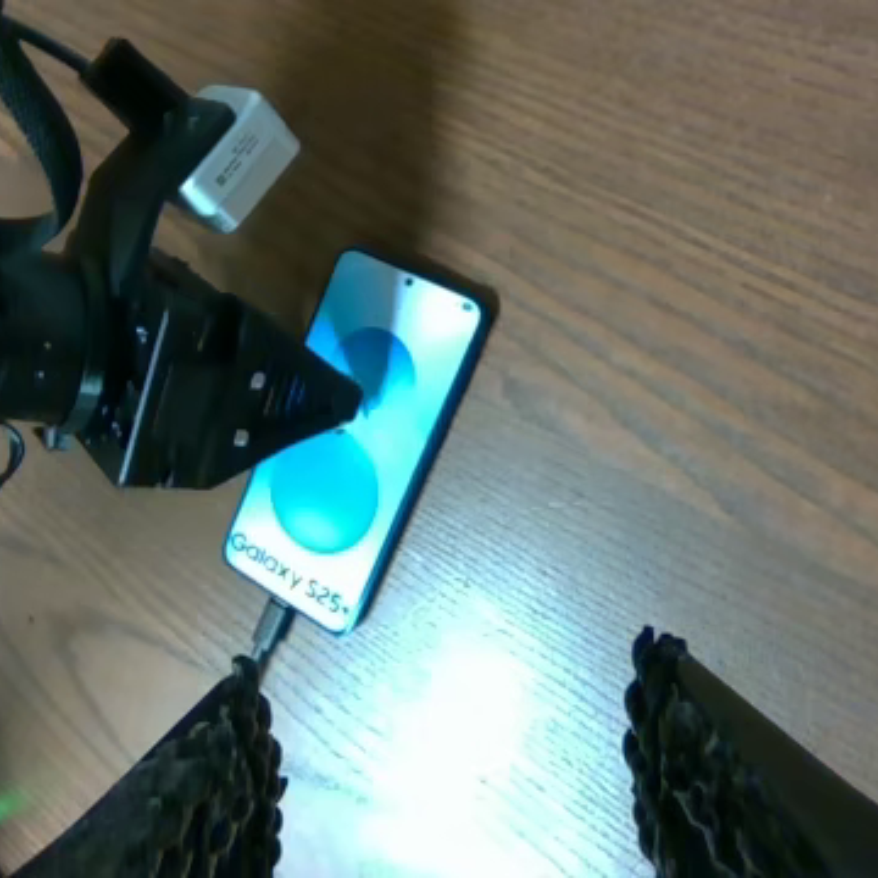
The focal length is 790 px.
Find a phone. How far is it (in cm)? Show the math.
Location: (401, 320)
Endpoints: (287, 602), (423, 271)
Apparent size = sqrt((423 - 287)^2 + (602 - 271)^2) = 358 px
Actual size ≈ 15.8 cm
Distance = focal length * actual size / apparent size = 790 * 15.8 / 358 = 34.9 cm
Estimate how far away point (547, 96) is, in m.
0.31
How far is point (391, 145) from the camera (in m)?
0.34
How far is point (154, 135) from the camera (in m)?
0.26
